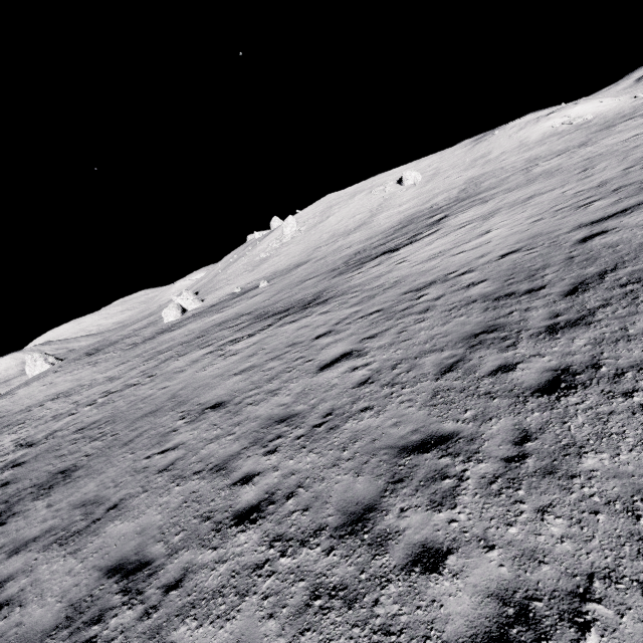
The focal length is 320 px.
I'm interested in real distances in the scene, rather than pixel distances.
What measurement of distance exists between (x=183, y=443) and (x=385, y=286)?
11266 millimetres

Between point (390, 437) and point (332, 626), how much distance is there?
3.01 metres

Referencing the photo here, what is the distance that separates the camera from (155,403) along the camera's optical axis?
14625 mm

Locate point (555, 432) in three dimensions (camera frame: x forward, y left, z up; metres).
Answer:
(4.71, -3.42, -1.63)

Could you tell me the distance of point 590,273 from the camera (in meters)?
8.77

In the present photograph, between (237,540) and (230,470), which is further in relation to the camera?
(230,470)

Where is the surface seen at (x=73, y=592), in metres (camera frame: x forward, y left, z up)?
(5.83, 4.49, -4.91)

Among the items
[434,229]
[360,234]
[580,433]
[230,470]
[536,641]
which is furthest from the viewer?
[360,234]

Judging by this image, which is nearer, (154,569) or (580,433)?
(580,433)

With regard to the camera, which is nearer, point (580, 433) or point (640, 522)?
point (640, 522)

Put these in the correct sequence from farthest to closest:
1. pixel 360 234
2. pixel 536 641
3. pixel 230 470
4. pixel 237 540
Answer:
pixel 360 234
pixel 230 470
pixel 237 540
pixel 536 641

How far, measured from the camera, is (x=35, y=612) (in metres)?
5.77

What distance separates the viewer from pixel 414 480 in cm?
497

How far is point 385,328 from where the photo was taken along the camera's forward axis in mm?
11336

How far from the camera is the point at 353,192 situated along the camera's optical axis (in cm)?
6581

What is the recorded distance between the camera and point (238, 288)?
145 ft

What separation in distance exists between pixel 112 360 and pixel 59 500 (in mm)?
28920

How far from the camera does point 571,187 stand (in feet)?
63.0

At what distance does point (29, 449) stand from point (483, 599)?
70.3 ft

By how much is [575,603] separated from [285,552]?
348 centimetres

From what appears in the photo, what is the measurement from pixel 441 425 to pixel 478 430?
0.65m

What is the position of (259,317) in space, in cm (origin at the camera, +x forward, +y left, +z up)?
(2250, 432, 25)

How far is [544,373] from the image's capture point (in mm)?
5949
